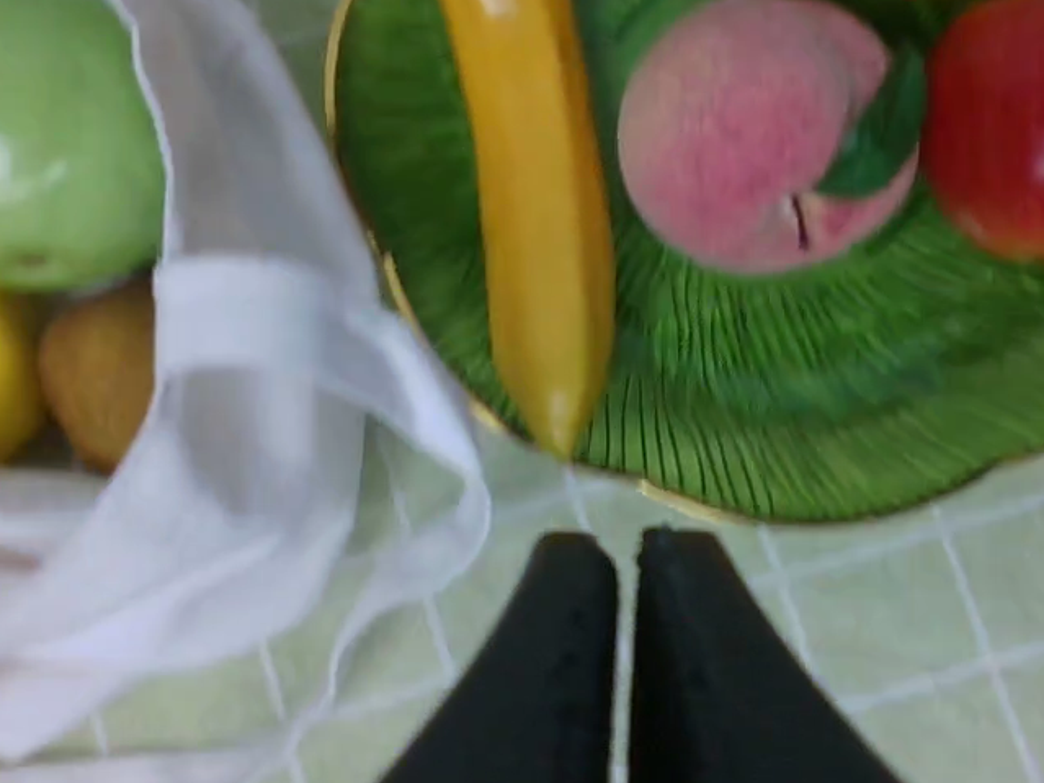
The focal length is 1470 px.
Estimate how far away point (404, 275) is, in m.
0.390
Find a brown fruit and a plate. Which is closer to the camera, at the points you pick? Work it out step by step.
Brown fruit: at (100, 371), depth: about 35.7 cm
Plate: at (819, 422), depth: about 41.5 cm
Comparison: 35.7 < 41.5
Answer: brown fruit
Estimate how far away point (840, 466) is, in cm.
40.0
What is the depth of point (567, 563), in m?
0.108
